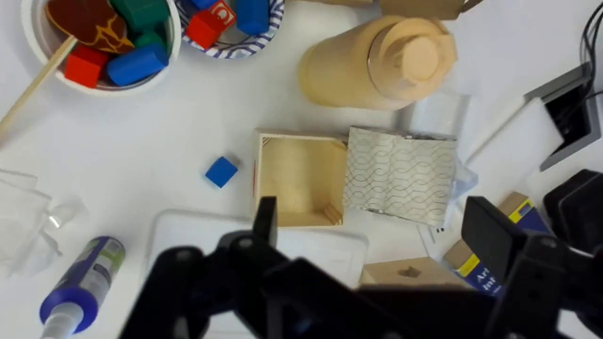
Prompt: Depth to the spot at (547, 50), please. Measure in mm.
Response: 607 millimetres

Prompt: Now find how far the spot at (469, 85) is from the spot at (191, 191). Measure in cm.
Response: 47.9 centimetres

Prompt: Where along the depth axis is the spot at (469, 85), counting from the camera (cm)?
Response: 58.0 centimetres

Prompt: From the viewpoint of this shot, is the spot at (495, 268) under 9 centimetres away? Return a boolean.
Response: false

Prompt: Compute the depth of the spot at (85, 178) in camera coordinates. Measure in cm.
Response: 45.4 centimetres

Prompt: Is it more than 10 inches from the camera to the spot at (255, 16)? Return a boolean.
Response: true

